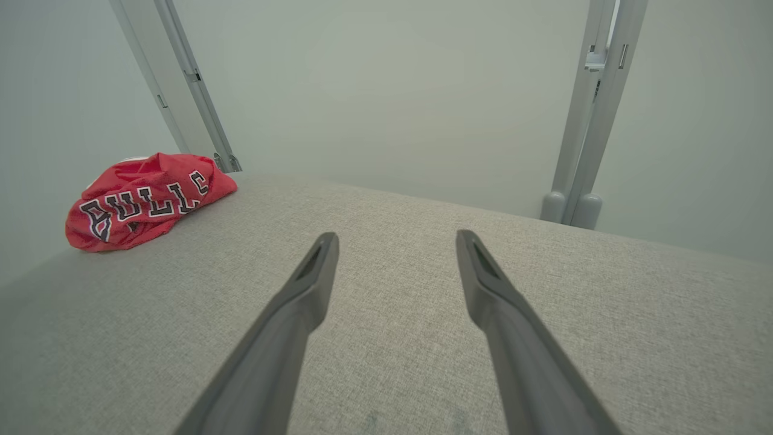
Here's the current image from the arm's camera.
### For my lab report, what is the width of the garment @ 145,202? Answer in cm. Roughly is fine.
Maybe 10 cm.

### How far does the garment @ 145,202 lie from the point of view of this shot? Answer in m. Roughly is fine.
It's about 0.33 m away.

